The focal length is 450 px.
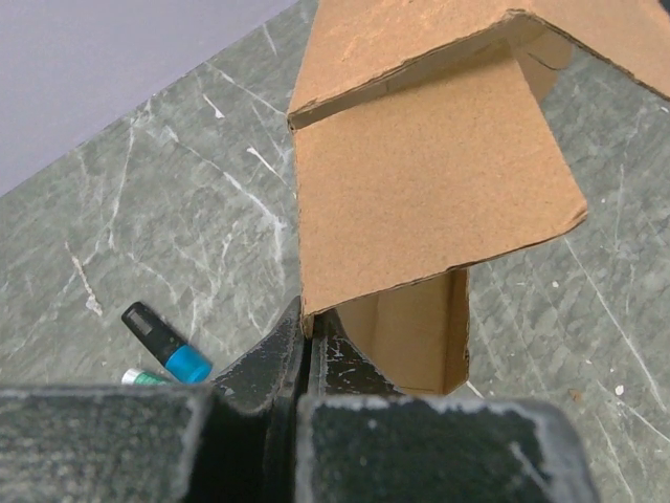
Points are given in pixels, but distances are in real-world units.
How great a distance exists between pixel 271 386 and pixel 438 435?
0.051m

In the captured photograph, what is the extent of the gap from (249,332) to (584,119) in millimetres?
395

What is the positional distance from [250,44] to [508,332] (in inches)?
18.28

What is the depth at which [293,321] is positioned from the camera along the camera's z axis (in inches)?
4.63

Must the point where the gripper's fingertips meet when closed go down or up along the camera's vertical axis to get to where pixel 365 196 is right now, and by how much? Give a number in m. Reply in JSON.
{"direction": "up", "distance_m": 0.031}

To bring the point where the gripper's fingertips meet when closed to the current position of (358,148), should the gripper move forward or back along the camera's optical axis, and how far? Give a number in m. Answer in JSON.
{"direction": "back", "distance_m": 0.036}

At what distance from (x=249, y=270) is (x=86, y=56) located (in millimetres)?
304

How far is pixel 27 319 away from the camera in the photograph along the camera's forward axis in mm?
453

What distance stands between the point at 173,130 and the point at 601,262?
1.552 ft

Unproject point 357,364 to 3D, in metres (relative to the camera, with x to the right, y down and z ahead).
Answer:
(0.005, 0.022, 0.090)

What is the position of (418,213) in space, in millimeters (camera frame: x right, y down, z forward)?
(17, -8, 94)

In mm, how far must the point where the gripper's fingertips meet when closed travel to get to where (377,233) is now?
58

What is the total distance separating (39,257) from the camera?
0.484 meters

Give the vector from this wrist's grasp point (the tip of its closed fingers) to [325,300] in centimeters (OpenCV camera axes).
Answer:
(0.4, -0.8, -5.2)

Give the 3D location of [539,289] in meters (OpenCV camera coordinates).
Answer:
(0.178, 0.033, 0.391)

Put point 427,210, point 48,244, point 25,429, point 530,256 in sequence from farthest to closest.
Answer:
point 48,244 > point 530,256 > point 427,210 > point 25,429

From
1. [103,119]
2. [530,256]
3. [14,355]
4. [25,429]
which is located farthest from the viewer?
[103,119]

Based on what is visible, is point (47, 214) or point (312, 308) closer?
point (312, 308)

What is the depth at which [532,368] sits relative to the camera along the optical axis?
36.5 centimetres

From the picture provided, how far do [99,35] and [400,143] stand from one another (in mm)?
510

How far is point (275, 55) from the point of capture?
563mm

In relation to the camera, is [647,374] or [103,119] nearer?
[647,374]

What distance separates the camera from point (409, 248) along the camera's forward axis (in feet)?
0.300

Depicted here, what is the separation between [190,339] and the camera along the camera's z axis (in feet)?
1.375

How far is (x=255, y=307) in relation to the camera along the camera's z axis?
42.3cm

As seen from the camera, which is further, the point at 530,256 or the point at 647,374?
the point at 530,256

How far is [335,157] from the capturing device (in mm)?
117
